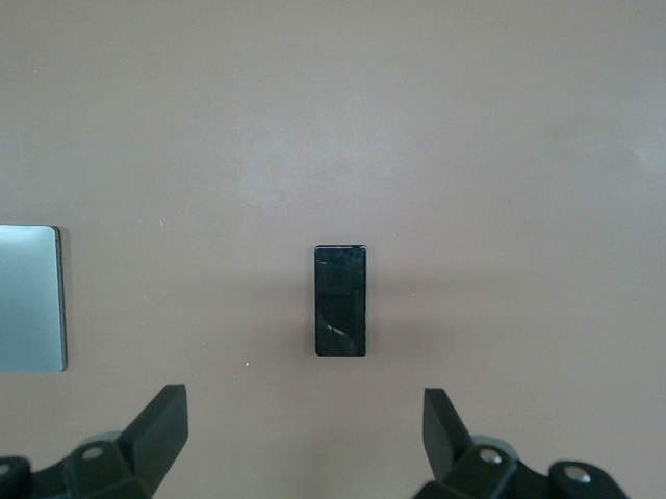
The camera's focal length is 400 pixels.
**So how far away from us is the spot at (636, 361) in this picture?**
22.8 inches

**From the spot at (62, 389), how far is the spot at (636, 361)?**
32.9 inches

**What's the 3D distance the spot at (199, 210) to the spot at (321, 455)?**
15.7 inches

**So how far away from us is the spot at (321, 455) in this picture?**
23.4 inches

